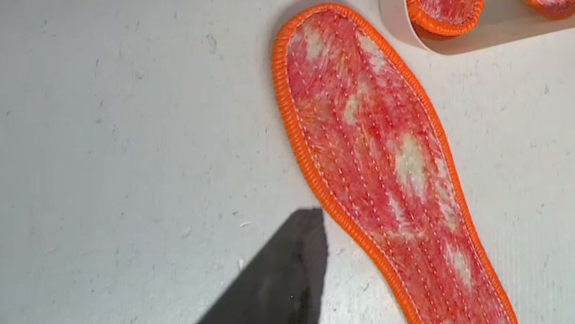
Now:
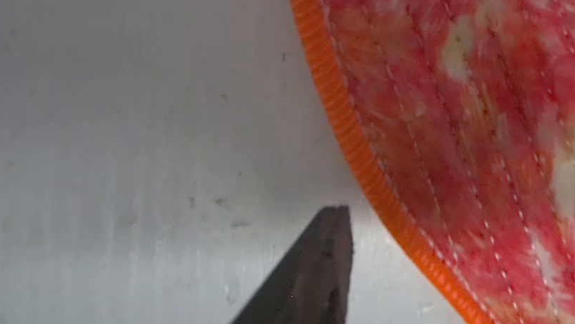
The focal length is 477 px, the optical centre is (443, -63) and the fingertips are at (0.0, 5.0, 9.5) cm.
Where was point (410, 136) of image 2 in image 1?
[333, 155]
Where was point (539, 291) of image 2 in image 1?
[394, 223]
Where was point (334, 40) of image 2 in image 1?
[297, 114]
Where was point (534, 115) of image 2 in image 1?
[385, 136]
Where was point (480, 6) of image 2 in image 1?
[358, 90]
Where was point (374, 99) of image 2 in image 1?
[316, 139]
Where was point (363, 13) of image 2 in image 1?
[309, 101]
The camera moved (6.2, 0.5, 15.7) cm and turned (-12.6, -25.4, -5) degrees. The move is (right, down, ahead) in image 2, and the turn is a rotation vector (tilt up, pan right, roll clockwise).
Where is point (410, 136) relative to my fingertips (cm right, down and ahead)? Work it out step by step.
In image 1: (333, 155)
Lens distortion: small
Without the rotation = (333, 155) rotated by (12.6, 25.4, 5) degrees = (536, 35)
Parallax in x = 536 - 410 = 126 px
Pixels from centre = 536 - 443 = 93 px
Depth = (focal length * move right - pixels from centre * move ahead) / parallax = (477 * 6.2 - 93 * 15.7) / 126 = (2957.4 - 1460.1) / 126 = 1497.3 / 126 = 11.9 cm
Right of the camera ≈ -0.8 cm
Down from the camera ≈ 4.6 cm
Offset = (right, down, depth) - fingertips = (-0.8, 4.6, 11.9) - (0.0, 5.0, 9.5) = (-0.8, -0.4, 2.4) cm
Between the fingers? no
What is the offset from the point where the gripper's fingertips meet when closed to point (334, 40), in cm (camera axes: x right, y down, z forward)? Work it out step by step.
In image 1: (297, 114)
Lens distortion: small
Without the rotation = (297, 114) rotated by (12.6, 25.4, 5) degrees = (507, -7)
Parallax in x = 507 - 334 = 173 px
Pixels from centre = 507 - 443 = 64 px
Depth = (focal length * move right - pixels from centre * move ahead) / parallax = (477 * 6.2 - 64 * 15.7) / 173 = (2957.4 - 1004.8) / 173 = 1952.6 / 173 = 11.3 cm
Right of the camera = (x - centre x) * depth / focal length = (334 - 443) * 11.3 / 477 = -2.6 cm
Down from the camera = (y - centre y) * depth / focal length = (40 - (-63)) * 11.3 / 477 = 2.4 cm
Offset = (right, down, depth) - fingertips = (-2.6, 2.4, 11.3) - (0.0, 5.0, 9.5) = (-2.6, -2.6, 1.8) cm
Between the fingers? no
